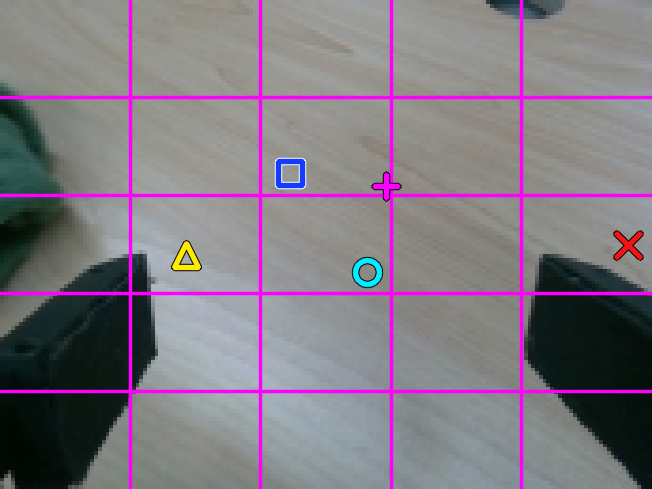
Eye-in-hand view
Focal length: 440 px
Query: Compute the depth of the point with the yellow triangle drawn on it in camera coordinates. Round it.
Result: Roughly 18cm
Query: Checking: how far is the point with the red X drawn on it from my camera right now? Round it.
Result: Roughly 19cm
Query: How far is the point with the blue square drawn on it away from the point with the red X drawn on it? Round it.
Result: Roughly 15cm
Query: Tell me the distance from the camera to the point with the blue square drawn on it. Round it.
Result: Roughly 21cm
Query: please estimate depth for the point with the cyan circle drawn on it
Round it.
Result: Roughly 18cm
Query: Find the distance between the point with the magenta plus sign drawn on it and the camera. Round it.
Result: Roughly 20cm
